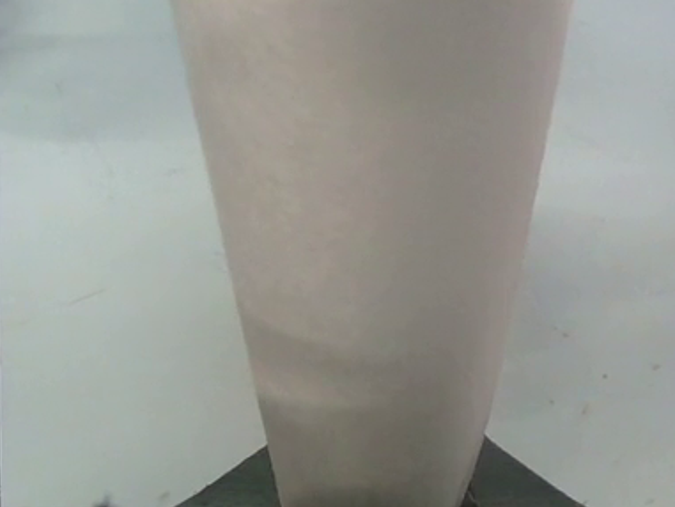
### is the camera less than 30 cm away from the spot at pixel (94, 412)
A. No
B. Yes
A. No

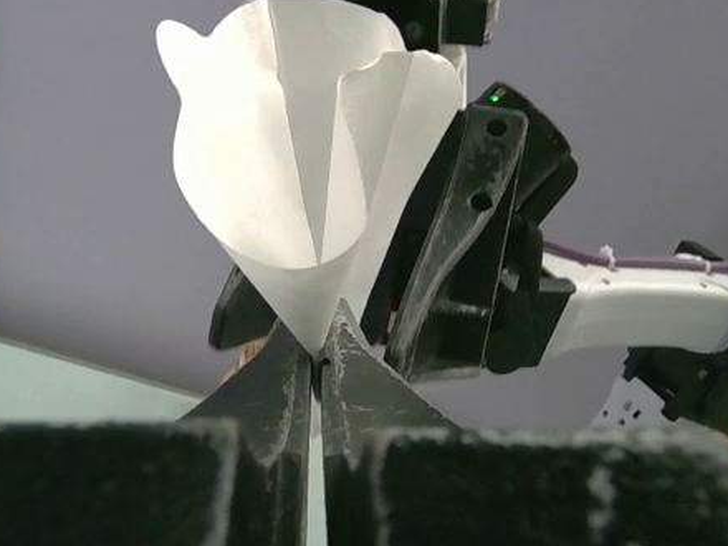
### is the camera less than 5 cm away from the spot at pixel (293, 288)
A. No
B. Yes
A. No

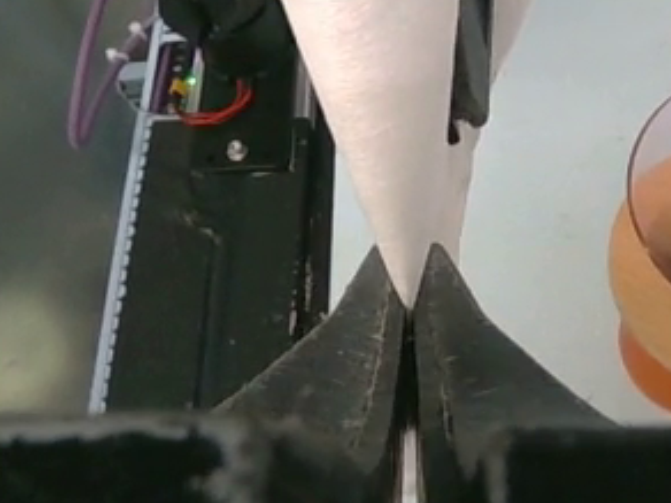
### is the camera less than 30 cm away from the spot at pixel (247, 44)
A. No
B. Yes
A. No

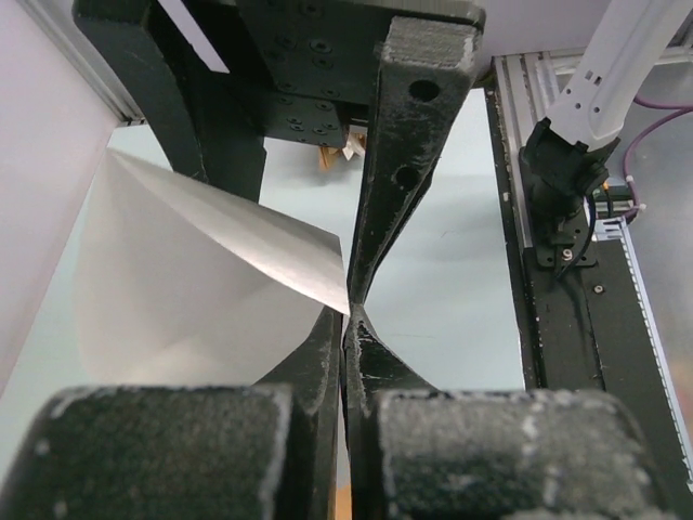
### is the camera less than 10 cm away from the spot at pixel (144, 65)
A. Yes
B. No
B. No

